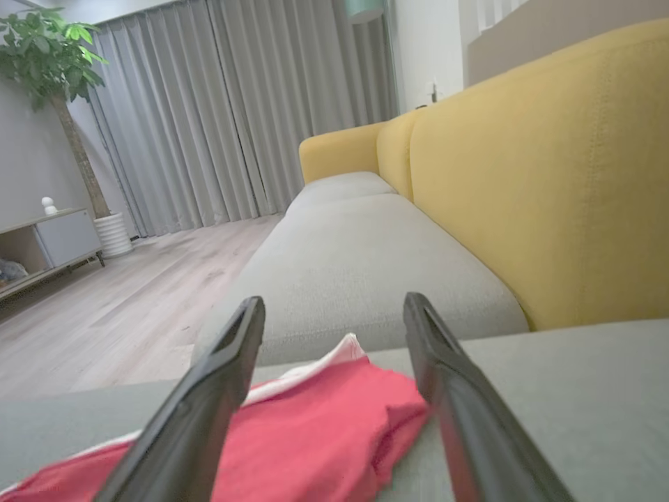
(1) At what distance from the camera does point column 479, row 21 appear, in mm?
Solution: 1490 millimetres
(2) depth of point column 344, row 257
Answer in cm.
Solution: 71.7 centimetres
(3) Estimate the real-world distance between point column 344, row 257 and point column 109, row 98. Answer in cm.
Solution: 376.6 centimetres
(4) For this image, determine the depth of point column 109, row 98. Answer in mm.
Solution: 3378 millimetres
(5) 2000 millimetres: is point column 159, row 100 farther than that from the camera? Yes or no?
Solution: Yes
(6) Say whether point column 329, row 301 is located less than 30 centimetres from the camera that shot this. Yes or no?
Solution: No
